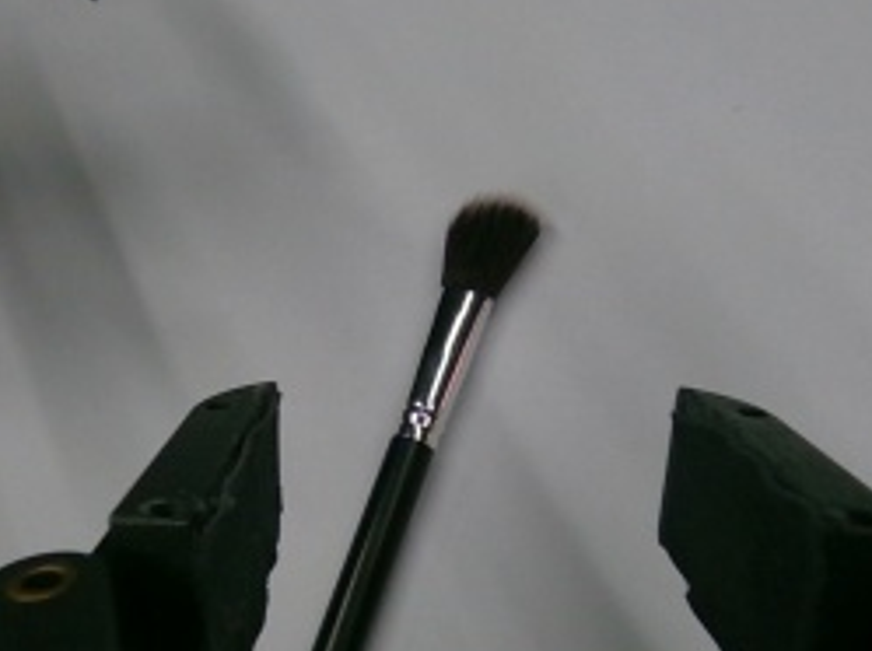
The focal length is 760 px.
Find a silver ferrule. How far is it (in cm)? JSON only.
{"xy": [464, 313], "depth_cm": 21.9}
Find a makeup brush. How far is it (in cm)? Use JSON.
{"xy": [495, 229], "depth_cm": 22.7}
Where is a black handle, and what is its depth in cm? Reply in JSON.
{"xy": [407, 460], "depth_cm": 20.2}
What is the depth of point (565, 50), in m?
0.264
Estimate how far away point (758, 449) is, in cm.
8.2
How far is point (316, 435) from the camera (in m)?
0.218
